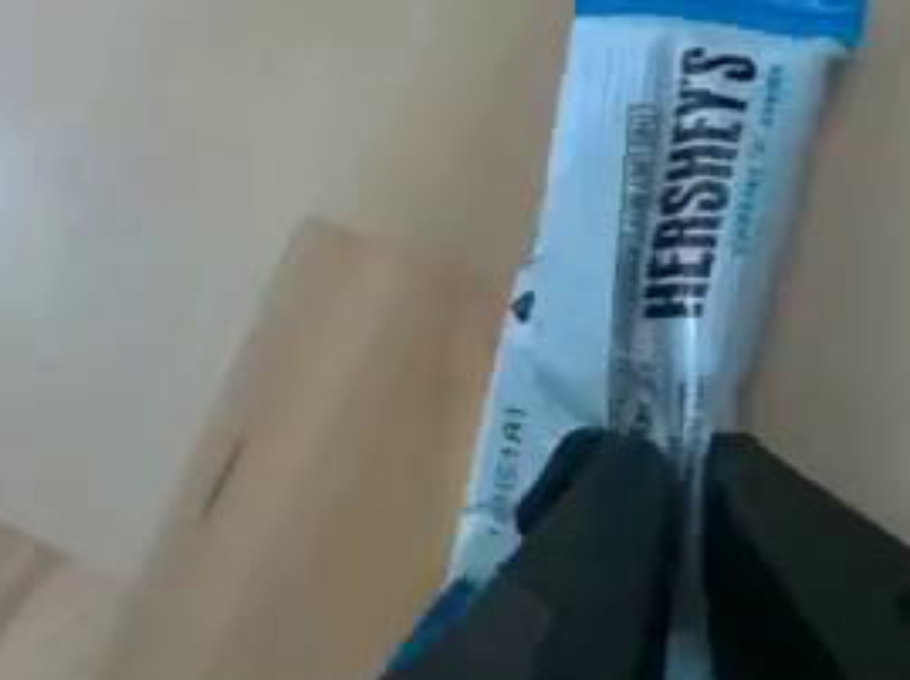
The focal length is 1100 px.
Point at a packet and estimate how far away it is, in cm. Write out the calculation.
Position in the image: (722, 11)
Edges: (505, 322), (745, 366)
Apparent size = sqrt((745 - 505)**2 + (366 - 322)**2) = 244 px
True size ~ 2.5 cm
Depth = focal length * true size / apparent size = 1100 * 2.5 / 244 = 11.3 cm
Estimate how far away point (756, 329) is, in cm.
11.6
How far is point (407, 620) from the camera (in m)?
0.118
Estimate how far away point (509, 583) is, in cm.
7.2
